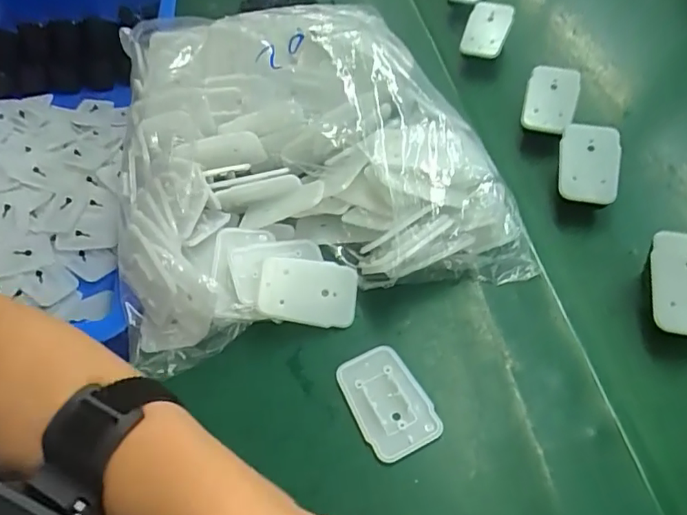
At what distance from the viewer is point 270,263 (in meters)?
0.360

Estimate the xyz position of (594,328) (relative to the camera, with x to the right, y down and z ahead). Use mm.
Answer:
(170, 48, 361)

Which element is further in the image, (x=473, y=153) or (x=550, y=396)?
(x=473, y=153)

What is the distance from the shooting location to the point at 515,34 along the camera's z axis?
1.639ft

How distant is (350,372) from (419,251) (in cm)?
9.1

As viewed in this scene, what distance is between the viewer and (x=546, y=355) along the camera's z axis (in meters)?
0.334

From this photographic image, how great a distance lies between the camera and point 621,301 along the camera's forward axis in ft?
1.217

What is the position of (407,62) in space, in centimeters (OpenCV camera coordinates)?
(5.1, -15.5, 42.5)

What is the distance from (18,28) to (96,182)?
249 mm

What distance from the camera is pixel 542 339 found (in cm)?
34.1

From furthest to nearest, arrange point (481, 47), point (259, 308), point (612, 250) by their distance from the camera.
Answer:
point (481, 47) > point (612, 250) > point (259, 308)

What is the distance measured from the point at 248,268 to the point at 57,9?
577mm

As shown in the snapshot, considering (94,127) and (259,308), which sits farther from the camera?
(94,127)

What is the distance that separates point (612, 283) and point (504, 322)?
0.093 m

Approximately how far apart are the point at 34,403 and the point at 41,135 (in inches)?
18.69

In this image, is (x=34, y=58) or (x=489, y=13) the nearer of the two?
(x=489, y=13)

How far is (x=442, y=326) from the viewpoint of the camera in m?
0.357

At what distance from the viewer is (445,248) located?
0.363 metres

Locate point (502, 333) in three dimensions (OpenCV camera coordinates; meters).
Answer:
(0.105, 0.050, 0.349)

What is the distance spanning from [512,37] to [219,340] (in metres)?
0.385

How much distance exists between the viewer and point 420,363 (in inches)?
13.52

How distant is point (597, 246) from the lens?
1.307ft

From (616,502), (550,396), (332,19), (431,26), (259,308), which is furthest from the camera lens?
(431,26)
